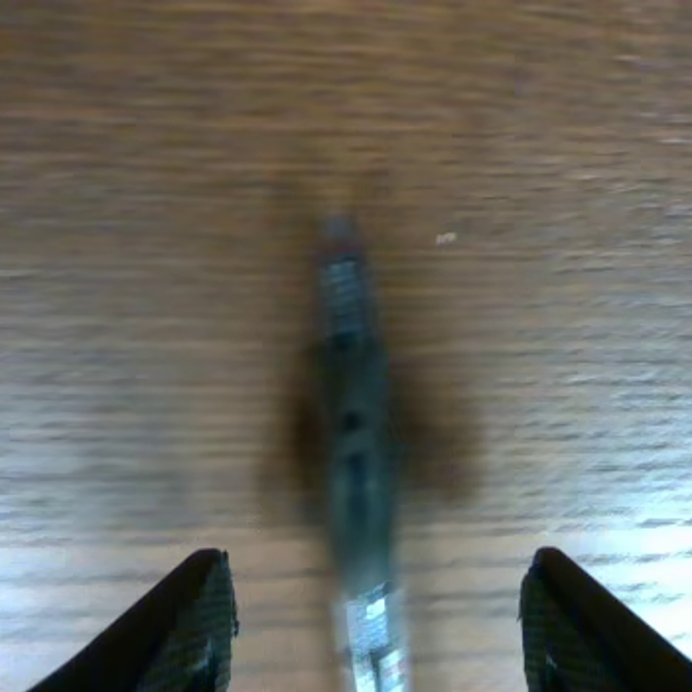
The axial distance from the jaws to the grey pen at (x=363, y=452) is 0.4 inches.
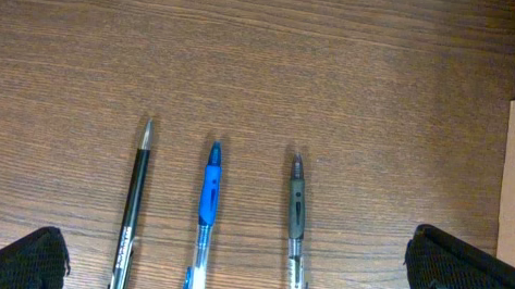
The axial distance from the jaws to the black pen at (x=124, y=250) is 4.2 inches.
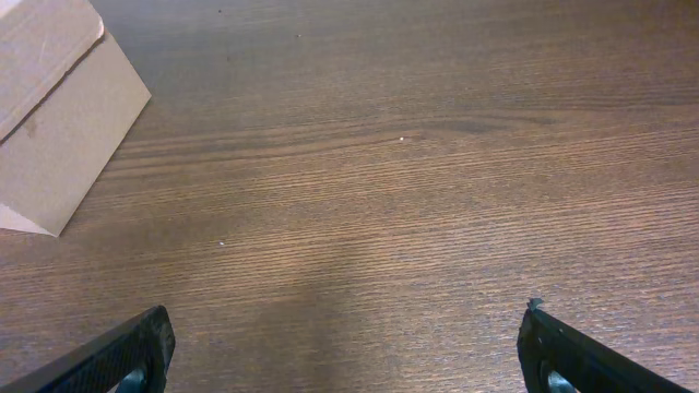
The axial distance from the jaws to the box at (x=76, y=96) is 6.4 inches.
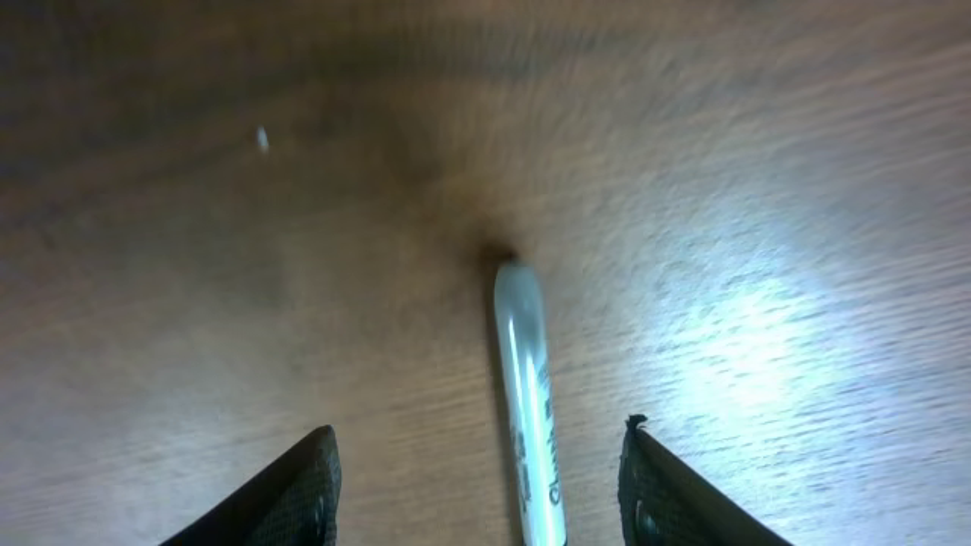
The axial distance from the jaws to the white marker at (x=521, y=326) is 1.1 inches.
